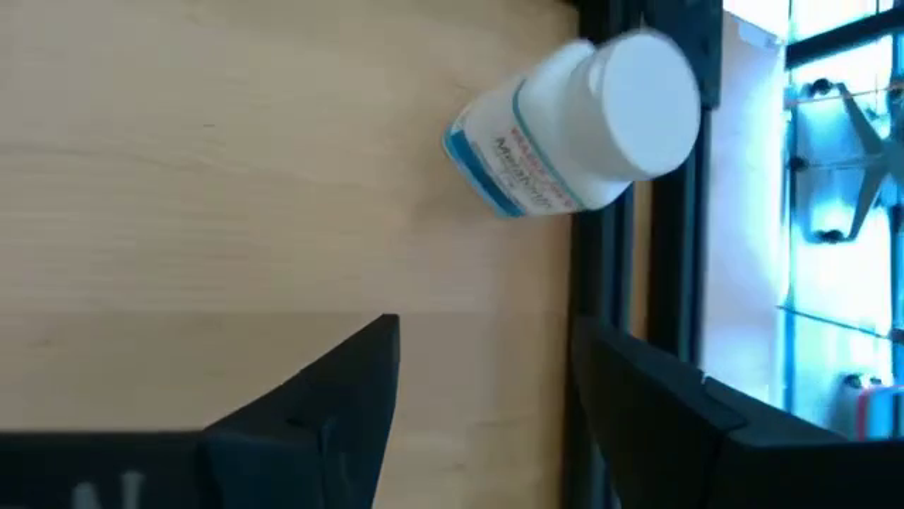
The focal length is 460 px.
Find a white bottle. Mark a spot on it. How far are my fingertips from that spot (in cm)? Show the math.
Where the fingertips would meet: pixel (498, 333), depth: about 10.9 cm
White bottle: pixel (579, 127), depth: about 12.8 cm
Forward = object depth - fingertip depth = 12.8 - 10.9 = 1.9 cm
Right of the fingertips: about 2.5 cm
Down from the fingertips: about -5.4 cm
Distance = sqrt(forward^2 + right^2 + down^2) = sqrt(1.9^2 + 2.5^2 + (-5.4)^2) = 6.2 cm
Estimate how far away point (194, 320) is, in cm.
15.0
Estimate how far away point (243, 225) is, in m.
0.156
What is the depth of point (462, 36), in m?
0.194
